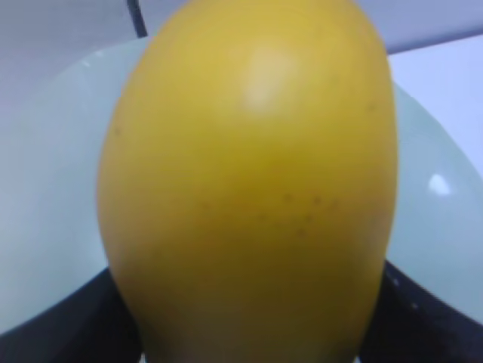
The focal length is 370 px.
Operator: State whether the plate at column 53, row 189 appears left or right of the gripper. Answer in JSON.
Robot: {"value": "left"}
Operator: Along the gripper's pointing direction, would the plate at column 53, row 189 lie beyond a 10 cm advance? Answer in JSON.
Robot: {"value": false}
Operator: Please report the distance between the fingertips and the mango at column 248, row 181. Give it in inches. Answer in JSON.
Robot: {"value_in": 2.5}
